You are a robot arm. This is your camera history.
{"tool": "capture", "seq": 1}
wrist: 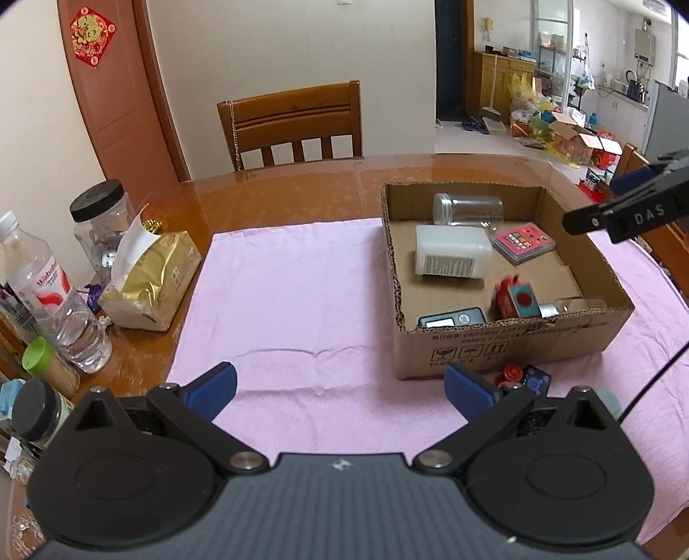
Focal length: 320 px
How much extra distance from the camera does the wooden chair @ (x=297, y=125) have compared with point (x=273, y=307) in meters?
0.421m

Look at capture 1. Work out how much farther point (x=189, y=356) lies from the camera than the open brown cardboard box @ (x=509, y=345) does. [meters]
0.076m

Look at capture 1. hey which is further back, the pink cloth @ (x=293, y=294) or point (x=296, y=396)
The pink cloth @ (x=293, y=294)

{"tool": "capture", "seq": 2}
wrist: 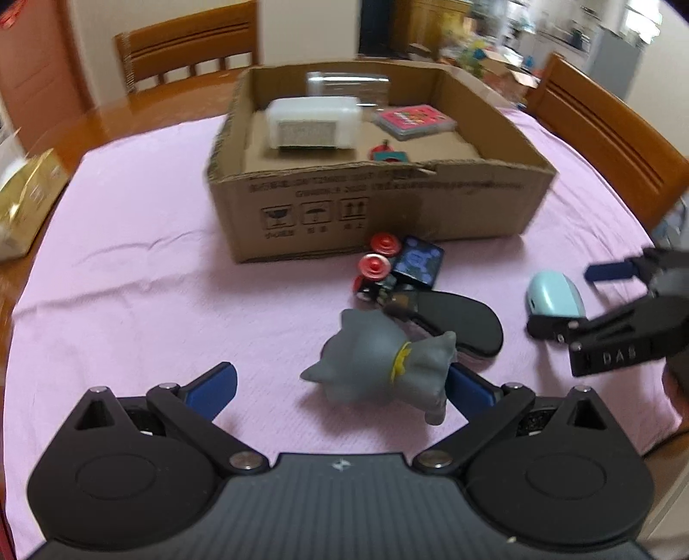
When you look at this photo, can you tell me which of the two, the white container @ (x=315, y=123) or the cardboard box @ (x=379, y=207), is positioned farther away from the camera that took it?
The white container

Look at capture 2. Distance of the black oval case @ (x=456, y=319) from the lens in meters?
0.183m

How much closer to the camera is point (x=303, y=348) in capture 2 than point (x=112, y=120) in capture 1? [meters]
1.015m

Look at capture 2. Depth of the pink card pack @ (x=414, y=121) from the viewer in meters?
0.318m

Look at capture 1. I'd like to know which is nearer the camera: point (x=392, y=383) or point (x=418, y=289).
Point (x=392, y=383)

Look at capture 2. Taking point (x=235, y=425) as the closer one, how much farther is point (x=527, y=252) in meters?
0.085m

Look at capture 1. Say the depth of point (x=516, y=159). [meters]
0.625m

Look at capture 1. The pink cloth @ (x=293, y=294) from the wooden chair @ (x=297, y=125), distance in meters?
0.608m

